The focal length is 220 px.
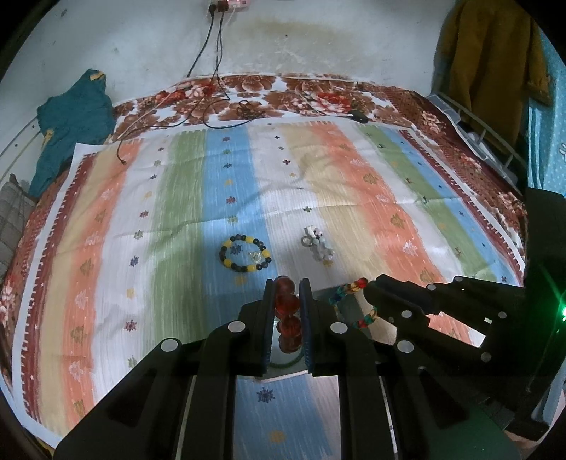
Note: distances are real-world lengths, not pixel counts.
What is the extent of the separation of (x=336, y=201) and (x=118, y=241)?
1.453 feet

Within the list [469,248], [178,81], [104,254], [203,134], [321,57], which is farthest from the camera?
[321,57]

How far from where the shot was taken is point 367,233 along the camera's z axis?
0.394m

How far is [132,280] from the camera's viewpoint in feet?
0.940

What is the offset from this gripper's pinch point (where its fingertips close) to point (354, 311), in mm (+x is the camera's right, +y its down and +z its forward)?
(95, 74, 150)

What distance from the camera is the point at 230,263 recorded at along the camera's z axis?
0.334 metres

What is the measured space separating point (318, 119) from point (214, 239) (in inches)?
22.27

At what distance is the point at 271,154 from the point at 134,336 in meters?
0.488

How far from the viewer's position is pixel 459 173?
0.616 metres

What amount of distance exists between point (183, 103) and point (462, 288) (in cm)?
93.1

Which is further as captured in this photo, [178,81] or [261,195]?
[178,81]

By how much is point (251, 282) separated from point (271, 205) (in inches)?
6.15

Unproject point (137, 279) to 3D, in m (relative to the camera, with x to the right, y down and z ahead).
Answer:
(-0.245, 0.075, 0.289)

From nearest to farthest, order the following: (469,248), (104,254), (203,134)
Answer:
(104,254) < (469,248) < (203,134)

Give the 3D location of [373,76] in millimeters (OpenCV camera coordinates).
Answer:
(448, -811, 840)

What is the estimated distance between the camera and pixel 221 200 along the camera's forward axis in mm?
416

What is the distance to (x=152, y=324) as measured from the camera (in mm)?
251

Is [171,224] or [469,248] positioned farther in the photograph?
[469,248]

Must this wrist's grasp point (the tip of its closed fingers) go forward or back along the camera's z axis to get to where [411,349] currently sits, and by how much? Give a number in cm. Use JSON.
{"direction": "back", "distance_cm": 7.0}

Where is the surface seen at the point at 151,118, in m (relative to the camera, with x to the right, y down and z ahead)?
(-0.501, -0.427, 0.607)

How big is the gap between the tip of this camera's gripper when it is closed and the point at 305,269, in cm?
21.2

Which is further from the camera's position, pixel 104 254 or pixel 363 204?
pixel 363 204

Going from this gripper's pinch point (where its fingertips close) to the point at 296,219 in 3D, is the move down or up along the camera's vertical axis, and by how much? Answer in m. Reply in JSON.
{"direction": "up", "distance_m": 0.061}

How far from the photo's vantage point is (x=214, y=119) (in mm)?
626

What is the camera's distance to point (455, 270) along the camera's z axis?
0.353 metres

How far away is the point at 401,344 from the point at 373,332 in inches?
9.83

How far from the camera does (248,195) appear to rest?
424 mm
